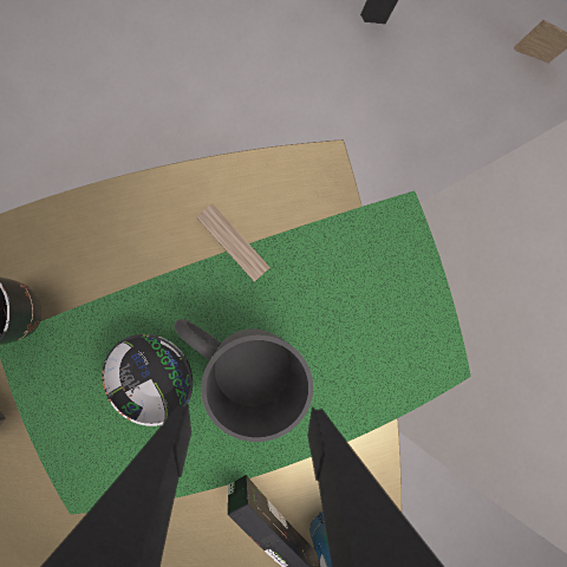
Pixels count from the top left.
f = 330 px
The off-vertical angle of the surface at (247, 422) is 1 degree.
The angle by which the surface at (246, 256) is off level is 0 degrees.
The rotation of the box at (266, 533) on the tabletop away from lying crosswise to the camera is 56 degrees.
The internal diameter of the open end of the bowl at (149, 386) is 8 cm.
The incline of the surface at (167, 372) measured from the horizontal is 0 degrees.
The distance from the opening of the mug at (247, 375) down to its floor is 7 cm.
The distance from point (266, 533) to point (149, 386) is 18 cm.
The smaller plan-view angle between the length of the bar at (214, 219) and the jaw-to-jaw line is 47 degrees.
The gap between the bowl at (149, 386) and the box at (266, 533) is 10 cm.
